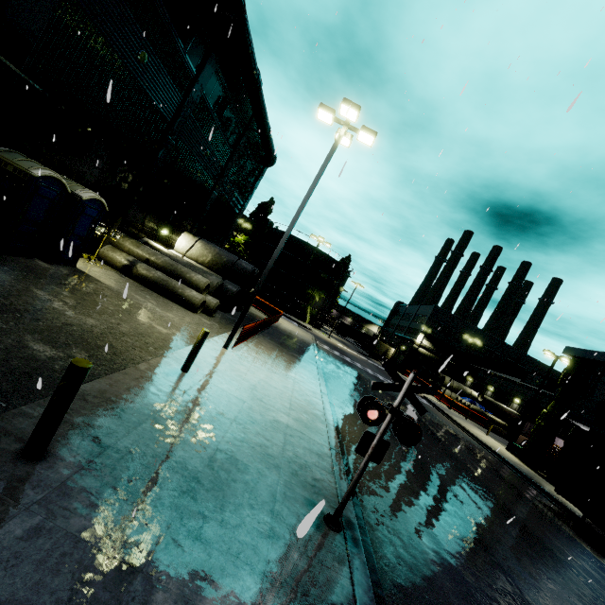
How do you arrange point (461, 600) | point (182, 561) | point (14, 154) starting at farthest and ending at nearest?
1. point (14, 154)
2. point (461, 600)
3. point (182, 561)

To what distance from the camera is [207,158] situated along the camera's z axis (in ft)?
69.7

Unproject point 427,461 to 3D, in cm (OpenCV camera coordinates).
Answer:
(509, 648, 1230)

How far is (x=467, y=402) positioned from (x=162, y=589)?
156ft

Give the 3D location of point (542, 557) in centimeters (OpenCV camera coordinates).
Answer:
(716, 761, 904)

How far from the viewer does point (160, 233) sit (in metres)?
20.5

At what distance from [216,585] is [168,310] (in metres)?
11.6

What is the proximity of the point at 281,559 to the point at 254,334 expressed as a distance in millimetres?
13834

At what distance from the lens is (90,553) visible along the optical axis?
282 cm

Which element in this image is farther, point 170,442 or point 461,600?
point 461,600

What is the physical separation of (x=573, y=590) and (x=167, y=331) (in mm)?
13821

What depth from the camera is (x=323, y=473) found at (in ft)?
21.3

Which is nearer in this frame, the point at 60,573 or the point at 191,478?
the point at 60,573

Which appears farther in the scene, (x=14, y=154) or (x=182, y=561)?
(x=14, y=154)

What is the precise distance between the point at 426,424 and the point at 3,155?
79.4 ft

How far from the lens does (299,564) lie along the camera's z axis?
12.8 feet

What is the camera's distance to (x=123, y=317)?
961cm

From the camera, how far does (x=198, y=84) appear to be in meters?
16.4

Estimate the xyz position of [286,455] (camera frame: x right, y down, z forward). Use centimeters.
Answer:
(-33, 323, 641)

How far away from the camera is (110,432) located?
173 inches

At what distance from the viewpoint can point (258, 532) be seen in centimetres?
407

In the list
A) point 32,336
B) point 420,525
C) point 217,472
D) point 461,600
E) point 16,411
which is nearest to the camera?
point 16,411

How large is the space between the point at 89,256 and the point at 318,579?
16.1m
